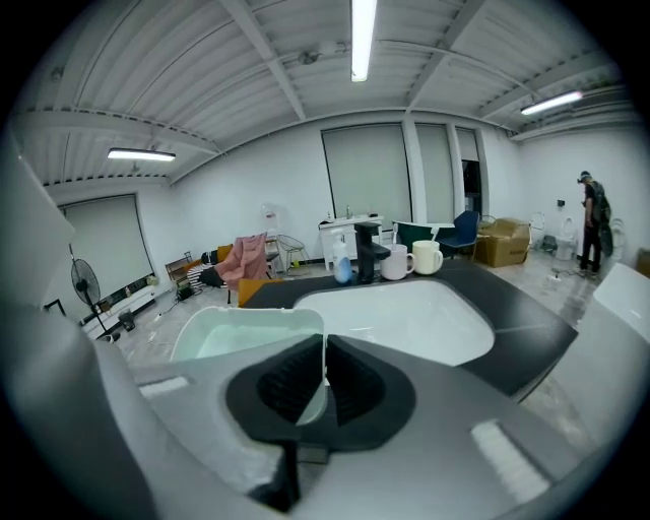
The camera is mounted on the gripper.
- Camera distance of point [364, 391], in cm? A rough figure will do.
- about 6 centimeters
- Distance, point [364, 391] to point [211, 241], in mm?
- about 4226 millimeters
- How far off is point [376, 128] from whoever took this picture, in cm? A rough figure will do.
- about 239 centimeters
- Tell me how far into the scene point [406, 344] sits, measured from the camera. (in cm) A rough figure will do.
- about 26 centimeters
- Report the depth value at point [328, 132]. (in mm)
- about 2506 millimeters
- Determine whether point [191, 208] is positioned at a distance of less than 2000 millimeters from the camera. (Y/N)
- N
